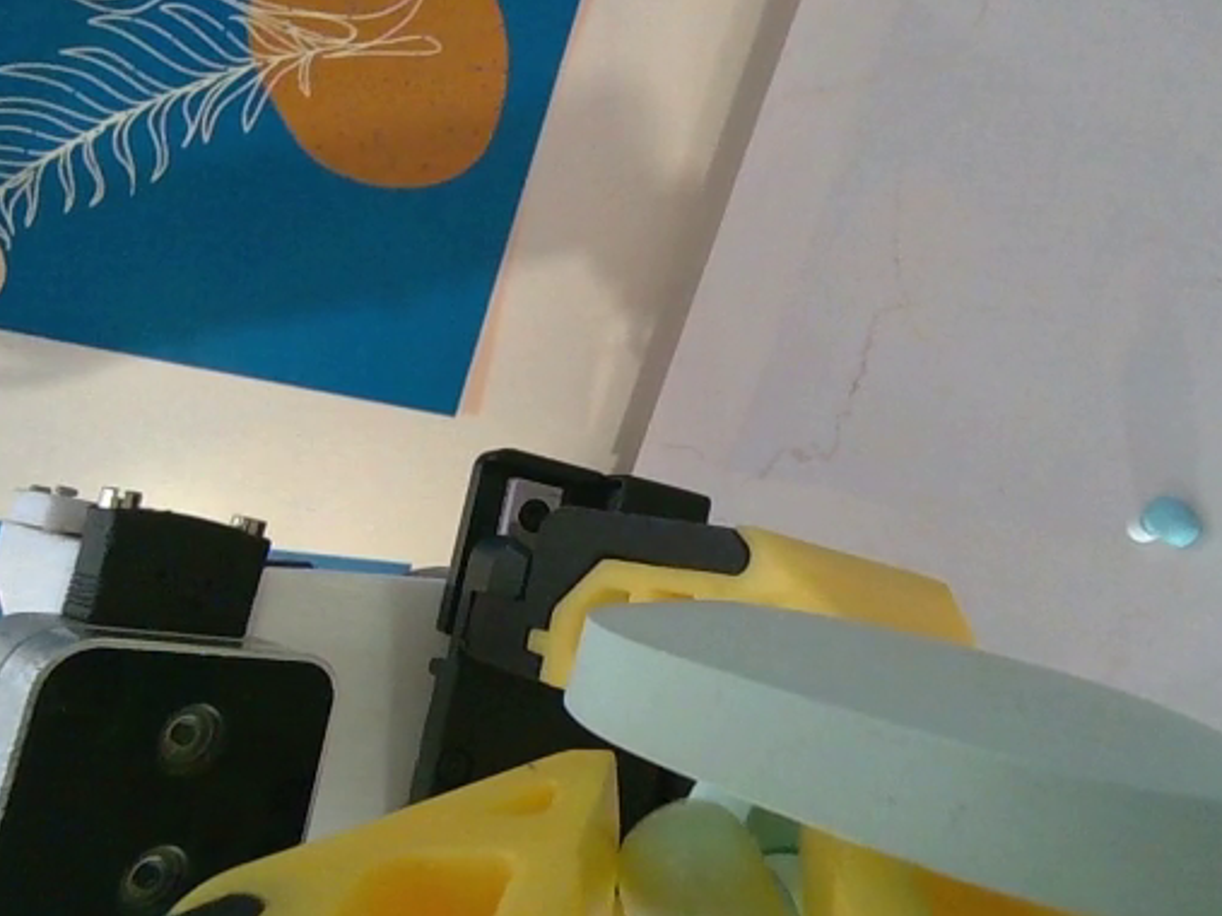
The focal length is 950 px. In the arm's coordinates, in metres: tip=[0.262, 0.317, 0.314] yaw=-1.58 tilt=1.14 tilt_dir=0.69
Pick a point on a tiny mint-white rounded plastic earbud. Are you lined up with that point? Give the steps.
Tiny mint-white rounded plastic earbud: at (709, 914)
Where the gripper would land, going straight down: (710, 797)
Offset right in the picture ≈ 0.003 m
Offset up in the picture ≈ -0.010 m
Picture right, in the arm's axes = (cos(yaw), sin(yaw)) = (cos(-1.58), sin(-1.58)) = (-0.009, -1.000)
Picture up, in the arm's axes = (-sin(yaw), cos(yaw)) = (1.000, -0.009)
Move = offset right · picture right + offset up · picture up = 0.003 · (-0.009, -1.000) + (-0.010) · (1.000, -0.009) = (-0.010, -0.003) m
New position = tip + move = (0.262, 0.317) + (-0.010, -0.003) = (0.252, 0.314) m
Distance to move = √((-0.010)² + (-0.003)²) = 0.010 m
Lined up (within 0.02 m)? 0.010 < 0.02, so yes
